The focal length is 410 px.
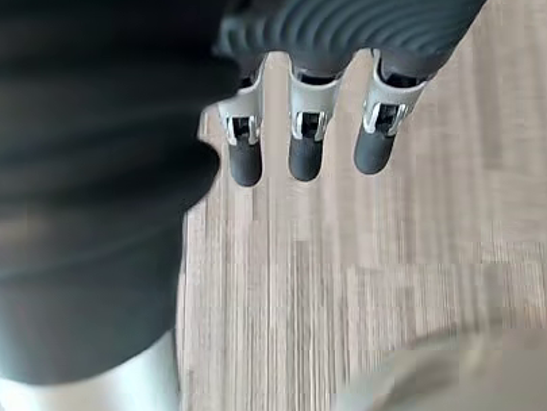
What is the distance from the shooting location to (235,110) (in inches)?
6.17

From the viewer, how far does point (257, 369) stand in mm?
650

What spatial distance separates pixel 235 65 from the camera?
2.72 inches

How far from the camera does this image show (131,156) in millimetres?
58

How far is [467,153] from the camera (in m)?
0.550

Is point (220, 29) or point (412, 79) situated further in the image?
point (412, 79)

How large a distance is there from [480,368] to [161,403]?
1.677ft

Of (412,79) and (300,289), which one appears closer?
(412,79)

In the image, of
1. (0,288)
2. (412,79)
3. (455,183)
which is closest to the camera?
(0,288)

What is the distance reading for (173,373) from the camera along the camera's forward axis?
0.080 meters

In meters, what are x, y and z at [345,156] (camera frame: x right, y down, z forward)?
(0.112, -0.076, 0.636)

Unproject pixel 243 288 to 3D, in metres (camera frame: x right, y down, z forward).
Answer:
(-0.049, 0.141, 0.687)

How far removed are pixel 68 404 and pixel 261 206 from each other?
0.634 metres

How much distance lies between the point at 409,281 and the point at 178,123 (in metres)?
0.548

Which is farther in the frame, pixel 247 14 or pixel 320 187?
pixel 320 187

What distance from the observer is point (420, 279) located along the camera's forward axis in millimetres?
553

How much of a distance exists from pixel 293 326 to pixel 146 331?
58.8 cm

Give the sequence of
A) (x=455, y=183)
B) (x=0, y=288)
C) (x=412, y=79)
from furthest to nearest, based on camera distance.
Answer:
(x=455, y=183) > (x=412, y=79) > (x=0, y=288)

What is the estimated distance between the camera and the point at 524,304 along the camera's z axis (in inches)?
19.34

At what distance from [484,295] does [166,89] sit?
55.2cm

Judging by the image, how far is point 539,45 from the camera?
532mm

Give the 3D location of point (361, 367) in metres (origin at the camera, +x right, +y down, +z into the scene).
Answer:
(0.125, 0.228, 0.573)

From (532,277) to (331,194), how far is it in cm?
28.6
